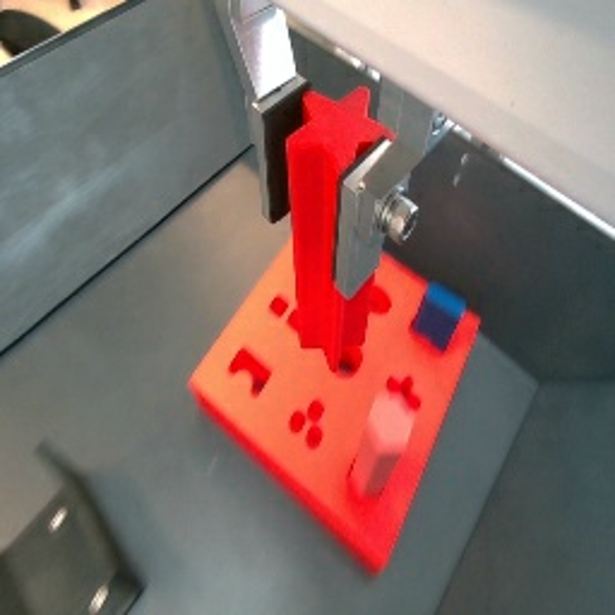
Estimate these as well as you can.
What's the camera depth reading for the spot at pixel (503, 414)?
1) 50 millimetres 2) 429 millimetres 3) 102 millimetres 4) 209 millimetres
2
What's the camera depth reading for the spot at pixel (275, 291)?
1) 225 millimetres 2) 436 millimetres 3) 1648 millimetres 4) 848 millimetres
2
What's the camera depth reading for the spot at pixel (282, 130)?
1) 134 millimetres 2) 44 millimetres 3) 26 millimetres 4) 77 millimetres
1
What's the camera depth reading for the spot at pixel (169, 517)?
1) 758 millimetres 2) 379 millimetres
2
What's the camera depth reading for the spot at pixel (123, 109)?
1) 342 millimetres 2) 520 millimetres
2
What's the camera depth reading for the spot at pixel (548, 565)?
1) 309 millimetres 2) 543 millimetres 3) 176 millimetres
1
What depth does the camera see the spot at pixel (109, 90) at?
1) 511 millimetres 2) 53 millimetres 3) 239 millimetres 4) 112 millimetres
1
